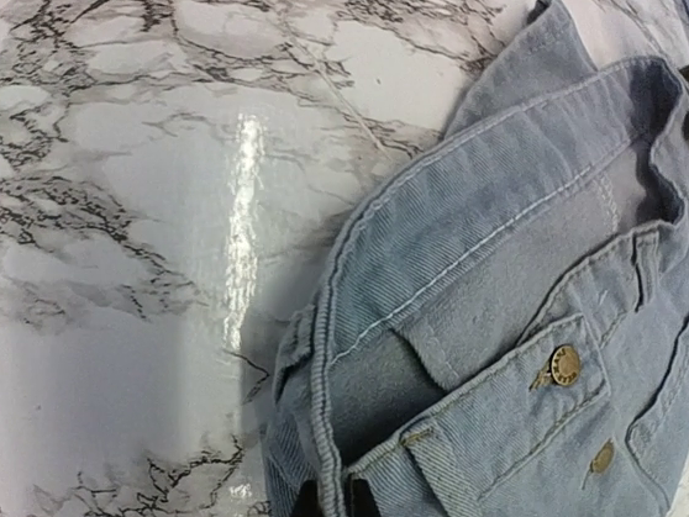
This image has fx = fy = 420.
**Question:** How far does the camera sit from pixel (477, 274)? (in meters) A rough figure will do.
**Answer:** 0.15 m

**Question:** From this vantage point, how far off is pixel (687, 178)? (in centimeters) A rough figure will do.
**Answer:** 21 cm

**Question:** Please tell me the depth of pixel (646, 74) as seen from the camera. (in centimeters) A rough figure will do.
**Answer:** 20 cm

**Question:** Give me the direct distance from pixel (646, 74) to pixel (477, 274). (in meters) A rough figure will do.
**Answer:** 0.19 m

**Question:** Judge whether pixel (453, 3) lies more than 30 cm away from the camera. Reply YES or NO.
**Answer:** NO

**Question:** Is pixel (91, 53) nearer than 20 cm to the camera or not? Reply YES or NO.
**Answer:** YES

